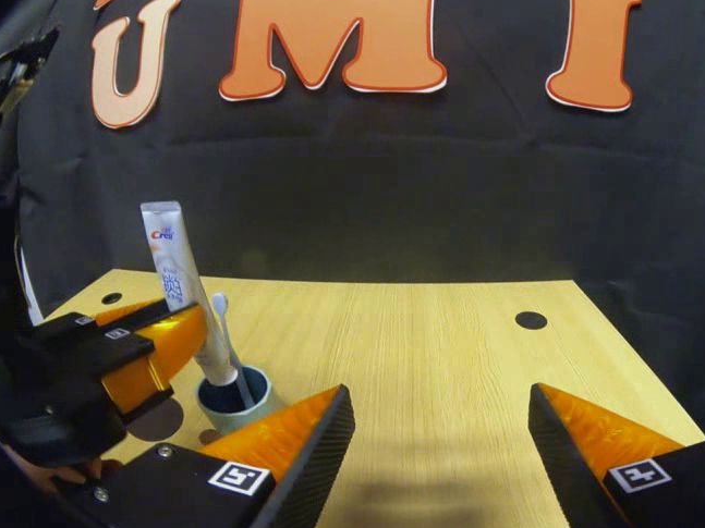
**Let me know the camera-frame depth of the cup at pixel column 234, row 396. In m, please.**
0.314 m

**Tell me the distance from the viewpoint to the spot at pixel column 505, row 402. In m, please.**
0.341 m

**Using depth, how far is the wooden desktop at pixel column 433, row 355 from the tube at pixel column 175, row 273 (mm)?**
343 mm

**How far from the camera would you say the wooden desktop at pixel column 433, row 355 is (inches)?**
17.6 in

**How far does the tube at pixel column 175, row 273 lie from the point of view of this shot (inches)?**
9.4 in

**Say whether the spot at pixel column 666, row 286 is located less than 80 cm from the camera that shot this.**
yes

